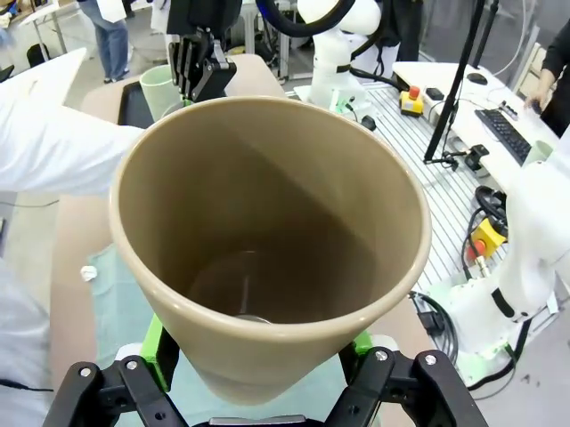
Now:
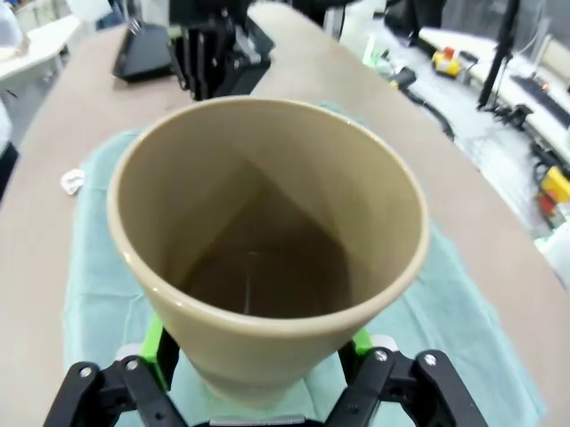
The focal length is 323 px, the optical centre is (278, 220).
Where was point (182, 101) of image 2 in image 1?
hidden
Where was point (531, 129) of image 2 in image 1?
[484, 169]
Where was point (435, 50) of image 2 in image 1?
[405, 84]
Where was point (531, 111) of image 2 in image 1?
[486, 152]
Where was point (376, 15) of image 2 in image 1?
[340, 69]
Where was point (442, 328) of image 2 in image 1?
[314, 373]
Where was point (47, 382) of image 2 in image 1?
hidden
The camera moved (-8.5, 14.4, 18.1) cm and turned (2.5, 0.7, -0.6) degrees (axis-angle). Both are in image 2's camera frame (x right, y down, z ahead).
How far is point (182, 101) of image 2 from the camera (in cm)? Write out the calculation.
In image 1: hidden, so can't triangulate
Depth ≈ 42.9 cm
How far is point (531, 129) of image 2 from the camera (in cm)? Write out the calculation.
In image 1: (484, 169)
Lens distortion: too large to triangulate
Depth ≈ 68.5 cm
